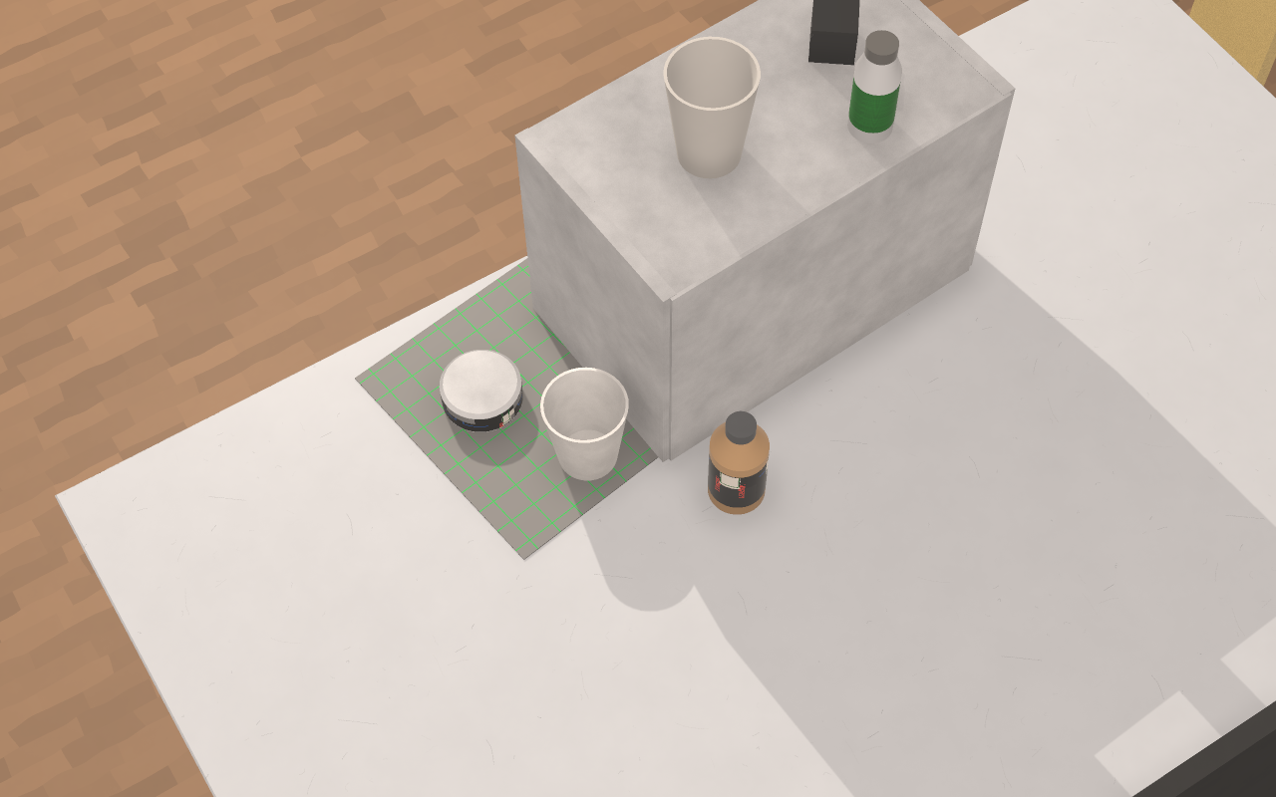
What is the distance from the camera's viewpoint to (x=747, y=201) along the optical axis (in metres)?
1.710

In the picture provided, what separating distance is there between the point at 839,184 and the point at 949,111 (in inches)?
5.51

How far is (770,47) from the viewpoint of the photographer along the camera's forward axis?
180.8 centimetres

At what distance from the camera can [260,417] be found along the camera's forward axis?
6.352ft

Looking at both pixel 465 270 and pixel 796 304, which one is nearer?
pixel 796 304

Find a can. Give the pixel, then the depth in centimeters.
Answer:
(480, 391), 190.7 centimeters

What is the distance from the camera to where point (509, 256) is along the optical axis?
314.6cm

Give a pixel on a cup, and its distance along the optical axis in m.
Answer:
(585,417), 1.902 m

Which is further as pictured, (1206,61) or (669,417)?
(1206,61)

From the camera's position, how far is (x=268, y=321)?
3.082 m

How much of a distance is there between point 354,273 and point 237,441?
1238 millimetres

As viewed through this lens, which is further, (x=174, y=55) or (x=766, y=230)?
(x=174, y=55)

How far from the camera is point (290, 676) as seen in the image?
5.854 feet

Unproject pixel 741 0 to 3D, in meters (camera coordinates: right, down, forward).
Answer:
(0.192, -0.740, 3.444)

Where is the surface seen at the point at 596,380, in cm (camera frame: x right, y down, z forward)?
(-4.1, -1.8, 185.2)

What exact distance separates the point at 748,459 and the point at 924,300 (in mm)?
339

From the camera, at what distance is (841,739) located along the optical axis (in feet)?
5.726

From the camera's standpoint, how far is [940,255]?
194.6cm

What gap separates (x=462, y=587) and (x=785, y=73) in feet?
1.949
